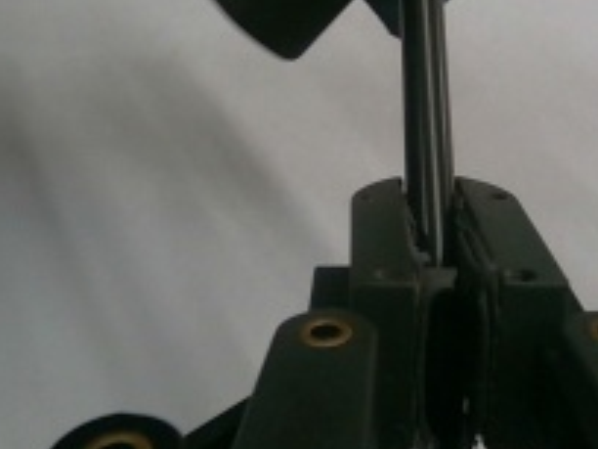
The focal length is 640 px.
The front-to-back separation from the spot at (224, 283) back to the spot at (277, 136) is 1.6 in.
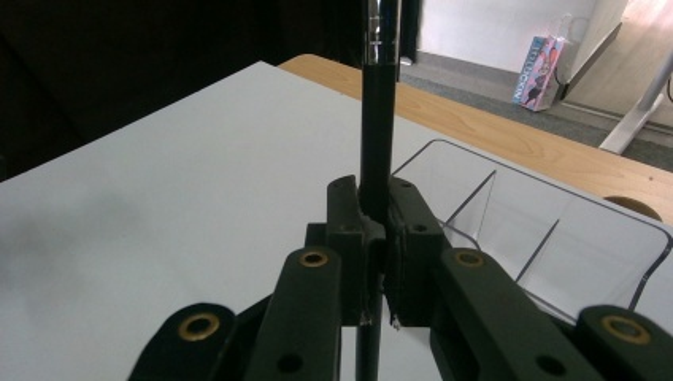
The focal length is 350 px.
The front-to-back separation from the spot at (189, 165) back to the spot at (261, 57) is 41.5 in.
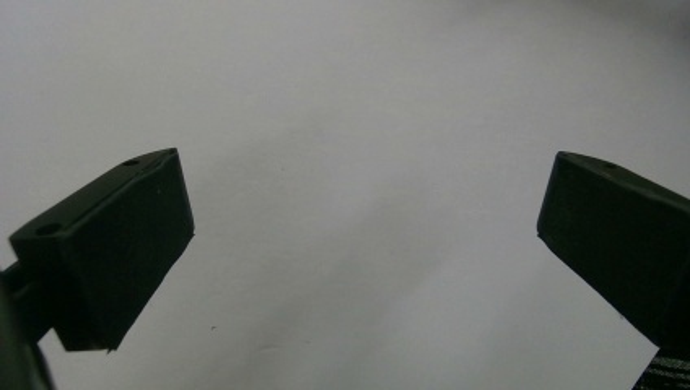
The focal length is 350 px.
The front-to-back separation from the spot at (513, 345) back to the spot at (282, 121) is 2.1 in.
